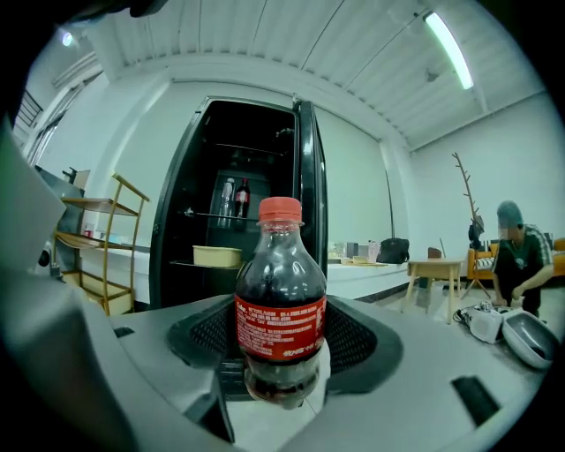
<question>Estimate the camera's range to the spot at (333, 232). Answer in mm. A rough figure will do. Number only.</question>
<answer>1312</answer>
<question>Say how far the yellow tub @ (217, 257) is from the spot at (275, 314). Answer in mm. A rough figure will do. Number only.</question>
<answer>292</answer>
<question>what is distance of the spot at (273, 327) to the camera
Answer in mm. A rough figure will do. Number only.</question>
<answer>59</answer>
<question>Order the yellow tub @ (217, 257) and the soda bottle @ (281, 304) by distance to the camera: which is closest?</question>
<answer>soda bottle</answer>
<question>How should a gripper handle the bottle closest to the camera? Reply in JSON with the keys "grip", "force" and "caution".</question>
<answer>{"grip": "close around the sides of the body and keep it upright", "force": "firm enough to stop slipping, but not enough to crush the plastic", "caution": "avoid shaking it or twisting the cap"}</answer>
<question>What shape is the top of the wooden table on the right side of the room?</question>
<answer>The tabletop looks like a flat rectangle.</answer>
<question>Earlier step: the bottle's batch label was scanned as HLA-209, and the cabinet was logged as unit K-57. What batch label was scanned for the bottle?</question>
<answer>The batch label was scanned as HLA-209.</answer>
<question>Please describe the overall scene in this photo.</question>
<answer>A wide, fisheye view shows a white-walled room with a tall, dark cabinet standing open in the middle and a bottle held up close in front of it. A gold-framed shelf cart stands on the left, and a wooden table and a coat rack are on the right. A person is bending or sitting low near the right edge, under a bright ceiling light.</answer>
